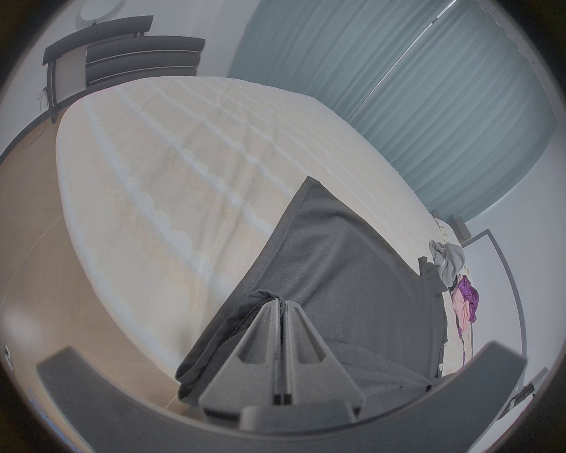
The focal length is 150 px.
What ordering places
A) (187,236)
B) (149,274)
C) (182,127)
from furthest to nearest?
1. (182,127)
2. (187,236)
3. (149,274)

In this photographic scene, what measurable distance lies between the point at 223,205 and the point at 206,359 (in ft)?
0.459

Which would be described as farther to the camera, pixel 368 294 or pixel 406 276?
pixel 406 276

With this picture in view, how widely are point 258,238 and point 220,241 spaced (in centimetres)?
4.0

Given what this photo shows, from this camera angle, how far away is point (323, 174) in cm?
29.7

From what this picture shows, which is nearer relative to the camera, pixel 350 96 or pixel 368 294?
pixel 368 294

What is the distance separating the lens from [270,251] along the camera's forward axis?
15.4 cm

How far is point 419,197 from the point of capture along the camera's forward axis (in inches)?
49.54

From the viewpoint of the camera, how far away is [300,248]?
172 mm

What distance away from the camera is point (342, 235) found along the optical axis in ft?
0.704

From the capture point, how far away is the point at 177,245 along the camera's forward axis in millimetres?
117

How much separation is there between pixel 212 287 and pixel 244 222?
0.074 metres

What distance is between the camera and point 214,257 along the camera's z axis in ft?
0.421

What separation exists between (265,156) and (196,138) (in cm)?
11.0

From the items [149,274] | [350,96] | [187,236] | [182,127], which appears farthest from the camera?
[350,96]

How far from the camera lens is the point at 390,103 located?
0.936 m

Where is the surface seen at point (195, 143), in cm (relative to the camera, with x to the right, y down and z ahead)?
(-12.1, -11.6, 18.0)

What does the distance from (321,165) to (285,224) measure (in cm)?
20.2

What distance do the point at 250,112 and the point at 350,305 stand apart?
423 millimetres

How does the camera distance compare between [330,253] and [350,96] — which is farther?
[350,96]

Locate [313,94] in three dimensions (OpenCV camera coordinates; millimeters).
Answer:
(313, -1306, 1201)

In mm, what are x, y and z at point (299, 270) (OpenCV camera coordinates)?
(18, 45, 157)

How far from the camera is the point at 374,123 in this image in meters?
1.113
